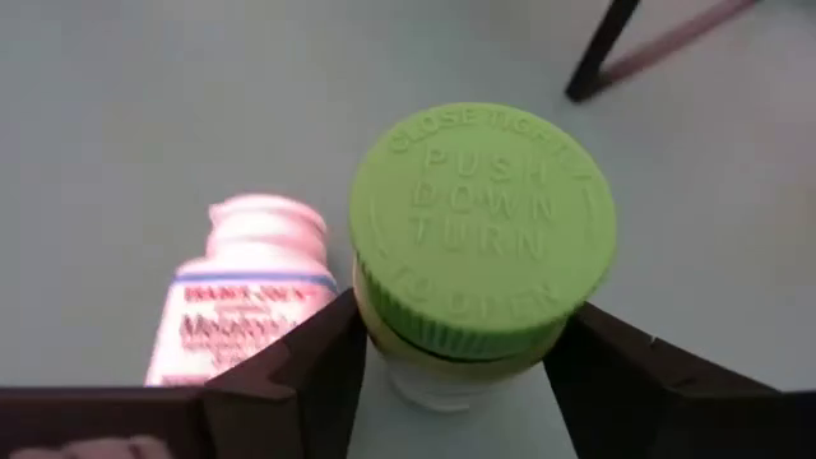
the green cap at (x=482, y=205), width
~1.7 inches

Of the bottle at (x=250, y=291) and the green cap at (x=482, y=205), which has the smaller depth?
The green cap

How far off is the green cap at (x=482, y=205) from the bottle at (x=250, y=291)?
~2.9 inches

